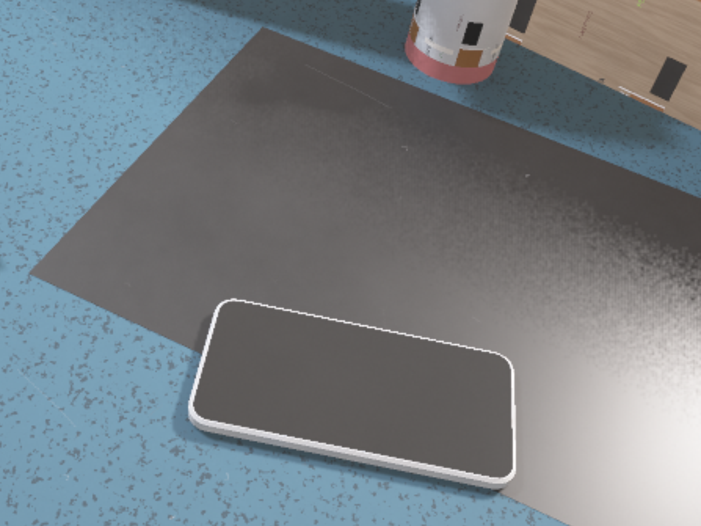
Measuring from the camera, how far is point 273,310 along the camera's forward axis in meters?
0.489

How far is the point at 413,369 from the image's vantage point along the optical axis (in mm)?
480

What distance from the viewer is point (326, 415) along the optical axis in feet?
1.487

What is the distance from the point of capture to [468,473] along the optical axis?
1.465 feet

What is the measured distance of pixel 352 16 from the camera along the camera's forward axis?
703 millimetres

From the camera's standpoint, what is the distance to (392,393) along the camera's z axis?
1.537 ft

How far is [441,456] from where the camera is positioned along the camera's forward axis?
0.450 metres

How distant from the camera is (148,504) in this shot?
0.417 meters
